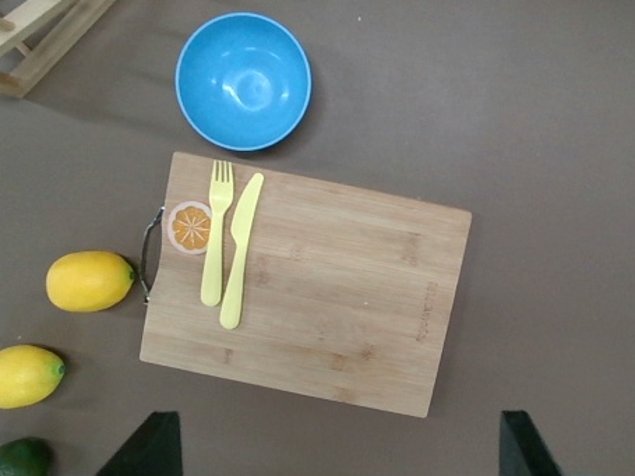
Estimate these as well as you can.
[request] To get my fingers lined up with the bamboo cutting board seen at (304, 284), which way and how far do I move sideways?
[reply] Something like 2.7in to the left.
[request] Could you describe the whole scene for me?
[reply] A light wooden cutting board lies at an angle on a plain grey-brown surface, with a pale yellow fork and knife and an orange citrus slice on it. A blue bowl sits above it, and two yellow lemons and a dark green fruit are on the left. Part of a wooden frame shows in the top left corner, and two dark gripper fingers poke in from the bottom edge.
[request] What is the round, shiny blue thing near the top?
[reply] It is an empty blue bowl.
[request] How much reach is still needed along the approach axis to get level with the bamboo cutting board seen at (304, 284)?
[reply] 16.8in more.
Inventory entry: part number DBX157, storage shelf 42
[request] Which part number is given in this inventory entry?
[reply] DBX157
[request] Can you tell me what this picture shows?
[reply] It shows a wooden cutting board with a yellow fork and knife on a grey-brown surface, with a blue bowl and some fruit around it.
